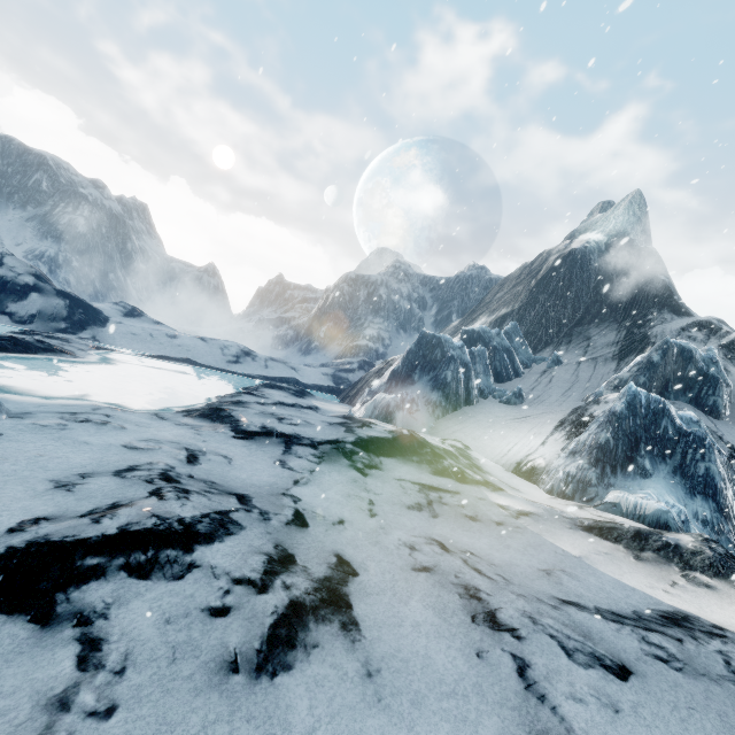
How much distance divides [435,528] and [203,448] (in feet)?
21.5

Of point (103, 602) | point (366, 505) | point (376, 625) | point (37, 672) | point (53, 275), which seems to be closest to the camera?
point (37, 672)

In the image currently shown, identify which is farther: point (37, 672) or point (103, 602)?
point (103, 602)

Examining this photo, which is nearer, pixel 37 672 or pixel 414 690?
pixel 37 672

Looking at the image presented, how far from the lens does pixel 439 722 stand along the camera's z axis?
12.6 ft

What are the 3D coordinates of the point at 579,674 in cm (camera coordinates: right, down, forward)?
(277, 402, 481)

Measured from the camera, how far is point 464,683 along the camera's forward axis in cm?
443

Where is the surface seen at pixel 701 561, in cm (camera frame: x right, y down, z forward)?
(831, 482, 915)

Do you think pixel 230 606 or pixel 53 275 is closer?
pixel 230 606

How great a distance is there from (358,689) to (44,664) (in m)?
2.96

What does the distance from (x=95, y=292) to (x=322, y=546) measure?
273ft

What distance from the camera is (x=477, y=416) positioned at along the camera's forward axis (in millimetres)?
24719

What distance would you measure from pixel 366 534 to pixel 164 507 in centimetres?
383

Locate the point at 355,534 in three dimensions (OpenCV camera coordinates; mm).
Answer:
(-242, 3357, 7383)

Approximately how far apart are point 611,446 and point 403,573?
14.8 m

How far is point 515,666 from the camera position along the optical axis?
4797 millimetres

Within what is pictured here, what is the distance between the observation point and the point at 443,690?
168 inches

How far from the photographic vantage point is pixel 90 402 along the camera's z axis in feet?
44.5

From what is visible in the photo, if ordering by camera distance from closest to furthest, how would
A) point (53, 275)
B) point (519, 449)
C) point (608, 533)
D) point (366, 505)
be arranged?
point (366, 505)
point (608, 533)
point (519, 449)
point (53, 275)

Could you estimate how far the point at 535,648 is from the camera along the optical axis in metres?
5.15

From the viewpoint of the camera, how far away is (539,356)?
3512cm

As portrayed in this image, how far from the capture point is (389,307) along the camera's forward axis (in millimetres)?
73875

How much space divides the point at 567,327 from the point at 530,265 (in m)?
13.4
